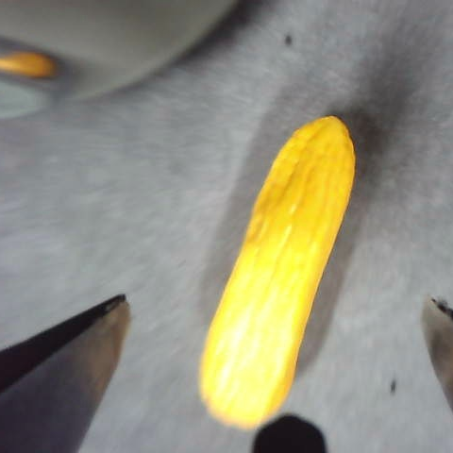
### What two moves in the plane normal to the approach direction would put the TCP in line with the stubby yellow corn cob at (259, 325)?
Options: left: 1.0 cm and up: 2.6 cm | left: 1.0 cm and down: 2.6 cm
left: 1.0 cm and down: 2.6 cm

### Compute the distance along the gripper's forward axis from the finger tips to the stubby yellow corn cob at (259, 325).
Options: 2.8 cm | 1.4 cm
2.8 cm

